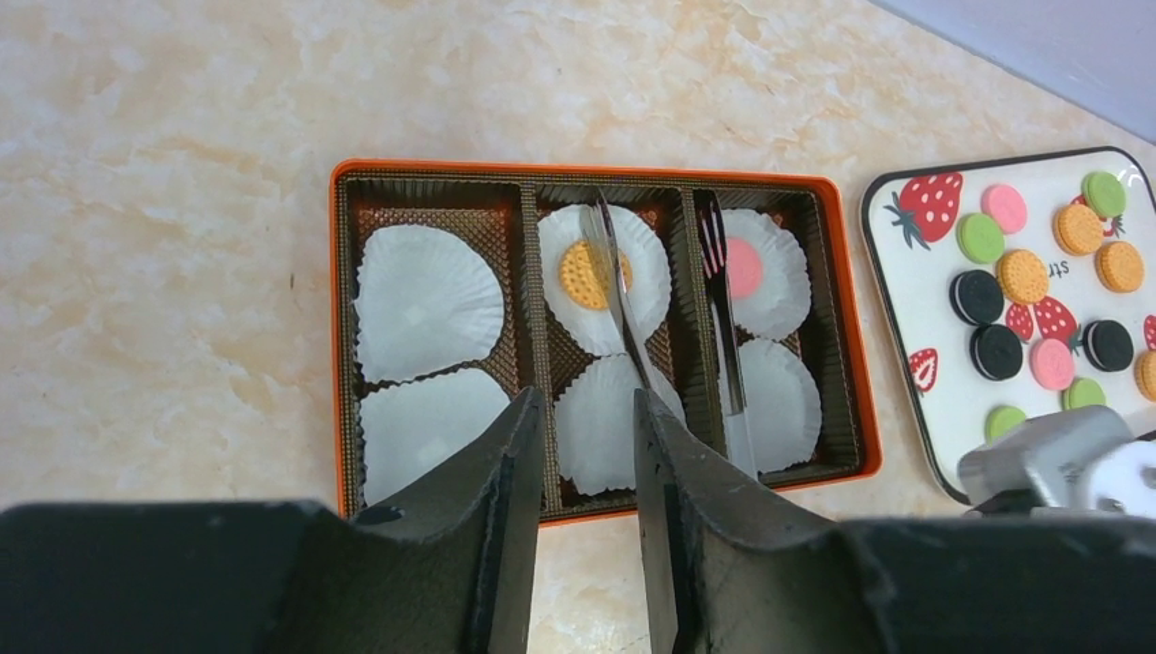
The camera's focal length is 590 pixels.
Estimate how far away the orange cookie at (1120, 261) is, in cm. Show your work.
Physical size ≈ 4.8 cm
Edges: (1120, 241), (1120, 292)
Size in the image = 292 - 241 = 51 px
Depth = focal length * physical size / size in the image = 590 * 4.8 / 51 = 55.5 cm
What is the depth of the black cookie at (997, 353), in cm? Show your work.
Physical size ≈ 4.5 cm
Edges: (997, 324), (997, 379)
Size in the image = 379 - 324 = 55 px
Depth = focal length * physical size / size in the image = 590 * 4.5 / 55 = 48.3 cm
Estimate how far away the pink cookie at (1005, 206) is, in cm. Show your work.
Physical size ≈ 4.8 cm
Edges: (987, 188), (1024, 225)
Size in the image = sqrt((1024 - 987)^2 + (225 - 188)^2) = 52 px
Depth = focal length * physical size / size in the image = 590 * 4.8 / 52 = 54.5 cm
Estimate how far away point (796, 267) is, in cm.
42.4
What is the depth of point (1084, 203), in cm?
55.0
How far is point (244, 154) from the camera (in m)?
0.34
